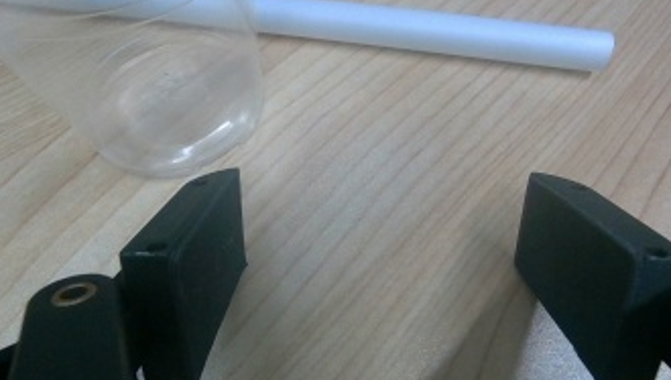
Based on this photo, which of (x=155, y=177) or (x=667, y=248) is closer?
(x=667, y=248)

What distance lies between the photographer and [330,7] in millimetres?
132

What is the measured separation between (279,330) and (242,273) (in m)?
0.02

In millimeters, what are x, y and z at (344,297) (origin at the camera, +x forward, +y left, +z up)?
(102, -2, -25)

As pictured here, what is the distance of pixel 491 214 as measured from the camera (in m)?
0.11

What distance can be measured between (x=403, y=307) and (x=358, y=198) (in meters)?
0.03

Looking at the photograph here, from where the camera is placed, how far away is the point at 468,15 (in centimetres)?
14.5

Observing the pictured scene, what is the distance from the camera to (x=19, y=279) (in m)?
0.10

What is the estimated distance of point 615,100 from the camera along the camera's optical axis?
0.13 m

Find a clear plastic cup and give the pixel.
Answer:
[153,57]

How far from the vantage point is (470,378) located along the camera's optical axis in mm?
93

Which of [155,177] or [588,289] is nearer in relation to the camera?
[588,289]

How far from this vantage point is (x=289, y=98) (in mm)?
129

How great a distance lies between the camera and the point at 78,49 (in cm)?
12.9

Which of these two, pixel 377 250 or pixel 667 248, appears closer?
pixel 667 248

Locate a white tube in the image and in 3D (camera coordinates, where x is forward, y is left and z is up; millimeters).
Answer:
(440, 31), at (129, -31, 47)

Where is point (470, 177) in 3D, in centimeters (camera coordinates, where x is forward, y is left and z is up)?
(11.6, -3.6, 0.3)

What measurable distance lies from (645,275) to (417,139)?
0.228 ft

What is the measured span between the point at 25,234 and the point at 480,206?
114mm
